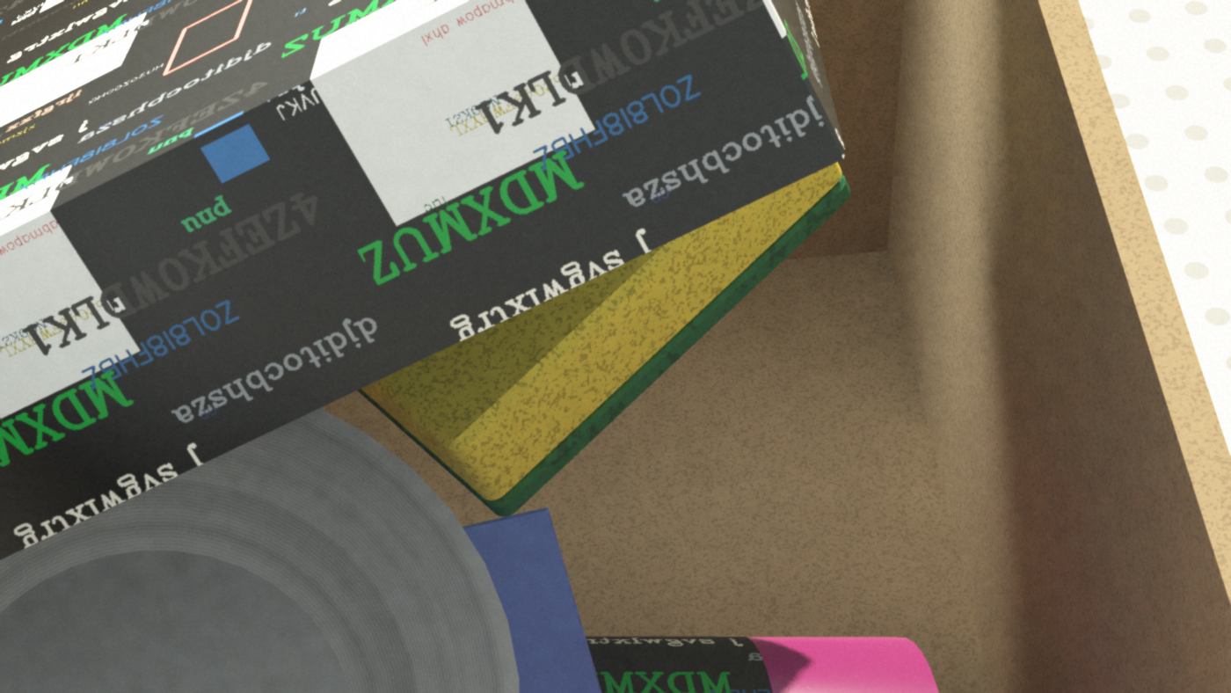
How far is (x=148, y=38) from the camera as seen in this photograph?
1.701ft

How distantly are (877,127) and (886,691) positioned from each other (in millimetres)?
236

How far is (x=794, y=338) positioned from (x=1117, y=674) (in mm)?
263

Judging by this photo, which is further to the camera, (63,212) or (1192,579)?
(1192,579)

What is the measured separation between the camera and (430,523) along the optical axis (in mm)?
549

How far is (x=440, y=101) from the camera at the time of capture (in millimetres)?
435

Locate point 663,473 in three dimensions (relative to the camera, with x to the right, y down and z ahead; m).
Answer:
(0.014, 0.037, 0.791)

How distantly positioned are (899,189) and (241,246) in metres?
0.400

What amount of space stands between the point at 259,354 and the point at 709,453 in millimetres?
355

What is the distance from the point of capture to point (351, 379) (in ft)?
1.494

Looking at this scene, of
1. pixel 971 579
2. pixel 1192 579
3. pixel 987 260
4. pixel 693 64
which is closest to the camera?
pixel 693 64

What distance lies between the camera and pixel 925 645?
74.6cm

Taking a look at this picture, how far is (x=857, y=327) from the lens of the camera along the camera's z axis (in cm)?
82.9

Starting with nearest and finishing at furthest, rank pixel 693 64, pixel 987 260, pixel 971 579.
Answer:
1. pixel 693 64
2. pixel 987 260
3. pixel 971 579

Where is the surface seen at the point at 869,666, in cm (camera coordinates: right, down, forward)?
(6.0, 7.6, 63.6)

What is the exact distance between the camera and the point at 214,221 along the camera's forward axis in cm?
44.3

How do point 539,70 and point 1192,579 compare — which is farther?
point 1192,579

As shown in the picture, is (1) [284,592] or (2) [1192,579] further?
(1) [284,592]

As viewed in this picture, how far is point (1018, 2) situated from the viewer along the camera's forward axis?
619mm

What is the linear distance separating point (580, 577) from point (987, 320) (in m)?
0.148

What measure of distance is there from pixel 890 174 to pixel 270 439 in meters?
0.319

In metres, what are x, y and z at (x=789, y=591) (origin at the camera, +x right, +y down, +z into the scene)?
(0.049, 0.069, 0.760)

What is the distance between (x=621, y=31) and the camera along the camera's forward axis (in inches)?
16.94
